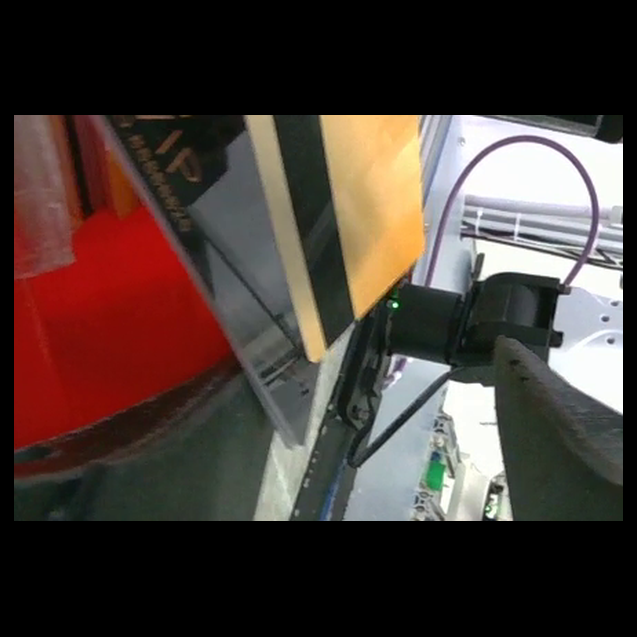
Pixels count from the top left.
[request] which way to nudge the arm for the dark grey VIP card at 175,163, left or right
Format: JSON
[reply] {"answer": "left"}
